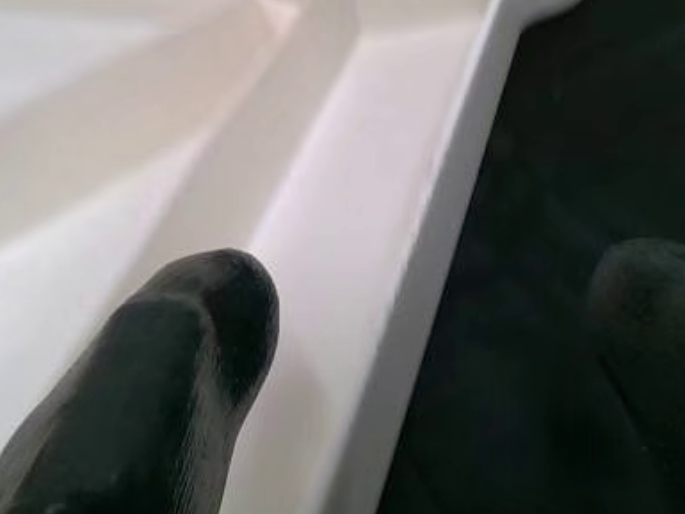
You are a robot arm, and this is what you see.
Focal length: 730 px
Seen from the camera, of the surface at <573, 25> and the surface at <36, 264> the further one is the surface at <573, 25>.
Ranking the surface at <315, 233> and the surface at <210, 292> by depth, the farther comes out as the surface at <315, 233>.
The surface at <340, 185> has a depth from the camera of 18.3 cm.
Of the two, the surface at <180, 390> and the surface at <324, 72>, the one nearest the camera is the surface at <180, 390>.
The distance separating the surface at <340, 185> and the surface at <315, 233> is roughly 1.8 cm.
